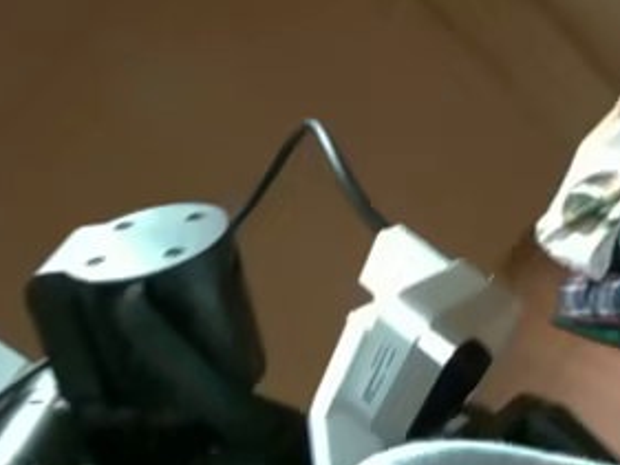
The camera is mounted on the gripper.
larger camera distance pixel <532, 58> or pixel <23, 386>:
pixel <532, 58>
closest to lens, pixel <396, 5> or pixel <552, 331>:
pixel <552, 331>
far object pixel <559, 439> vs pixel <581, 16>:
pixel <581, 16>
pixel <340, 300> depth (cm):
98.3
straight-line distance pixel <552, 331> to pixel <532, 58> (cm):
39.9
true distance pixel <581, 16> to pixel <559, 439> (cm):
79.0
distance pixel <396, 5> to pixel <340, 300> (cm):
39.9
